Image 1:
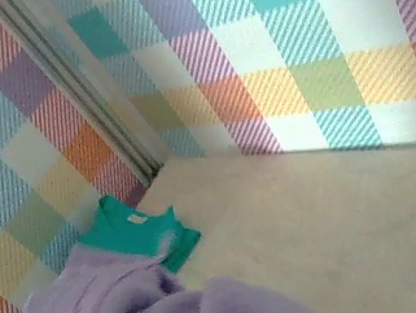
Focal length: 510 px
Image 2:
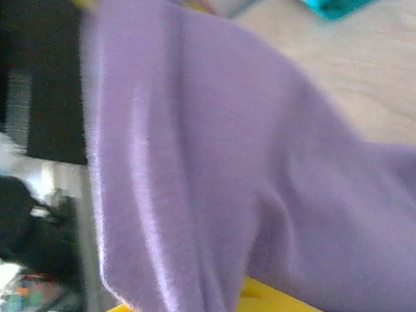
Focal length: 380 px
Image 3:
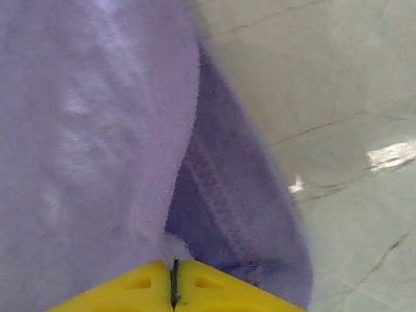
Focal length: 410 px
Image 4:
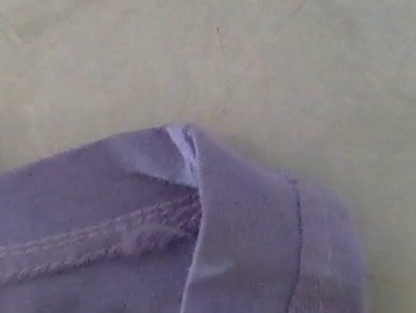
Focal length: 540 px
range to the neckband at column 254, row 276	9.4 cm
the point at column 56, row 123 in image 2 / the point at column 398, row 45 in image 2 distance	43.0 cm
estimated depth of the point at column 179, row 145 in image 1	99.5 cm
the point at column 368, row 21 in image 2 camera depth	48.0 cm
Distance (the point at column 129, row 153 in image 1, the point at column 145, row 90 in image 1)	18.9 cm
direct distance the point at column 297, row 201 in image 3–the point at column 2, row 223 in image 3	9.5 cm
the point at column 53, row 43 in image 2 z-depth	9.8 cm
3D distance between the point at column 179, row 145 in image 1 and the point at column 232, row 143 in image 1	12.9 cm
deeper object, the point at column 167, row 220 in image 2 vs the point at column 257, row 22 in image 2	the point at column 257, row 22 in image 2
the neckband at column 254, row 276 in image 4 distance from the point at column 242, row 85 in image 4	4.0 cm
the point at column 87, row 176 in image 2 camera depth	59.1 cm
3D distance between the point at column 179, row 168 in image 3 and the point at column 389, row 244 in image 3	6.1 cm
